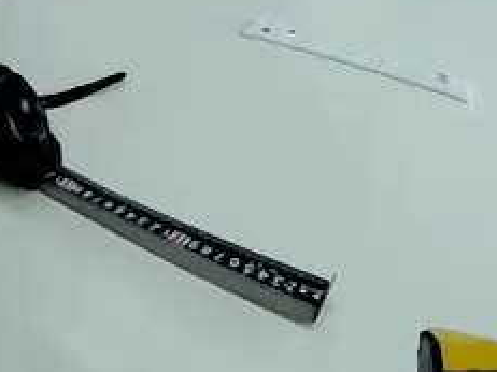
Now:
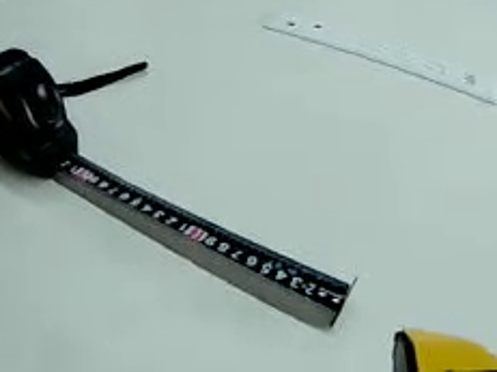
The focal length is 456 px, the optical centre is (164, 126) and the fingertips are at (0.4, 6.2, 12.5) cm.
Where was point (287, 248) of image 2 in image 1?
[267, 249]
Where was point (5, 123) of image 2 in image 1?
out of view
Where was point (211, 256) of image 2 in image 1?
[195, 259]
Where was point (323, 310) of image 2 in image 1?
[304, 307]
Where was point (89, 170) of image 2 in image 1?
[73, 181]
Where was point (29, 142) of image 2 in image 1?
[13, 155]
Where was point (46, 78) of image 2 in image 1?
[29, 92]
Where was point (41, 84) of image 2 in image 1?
[25, 99]
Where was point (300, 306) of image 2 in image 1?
[282, 304]
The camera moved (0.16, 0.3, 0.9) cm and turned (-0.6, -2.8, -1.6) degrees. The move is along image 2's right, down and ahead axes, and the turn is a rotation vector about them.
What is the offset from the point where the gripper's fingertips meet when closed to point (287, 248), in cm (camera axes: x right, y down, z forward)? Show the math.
In image 1: (267, 249)
Lens distortion: small
Corrected for the turn = (267, 249) rotated by (0.6, 2.8, 1.6) degrees = (287, 249)
Shift in y = 249 - 248 = 1 px, too small to triangulate
Estimated depth ≈ 27.6 cm
Right of the camera ≈ 7.8 cm
Down from the camera ≈ 7.8 cm
Offset = (right, down, depth) - fingertips = (7.8, 7.8, 27.6) - (0.4, 6.2, 12.5) = (7.4, 1.6, 15.1) cm
Between the fingers? no
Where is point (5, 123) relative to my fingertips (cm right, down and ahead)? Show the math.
In image 1: out of view, so can't triangulate
Estimated depth ≈ 32.2 cm
Right of the camera ≈ -11.8 cm
Down from the camera ≈ -0.2 cm
Offset = (right, down, depth) - fingertips = (-11.8, -0.2, 32.2) - (0.4, 6.2, 12.5) = (-12.2, -6.4, 19.7) cm
Between the fingers? no
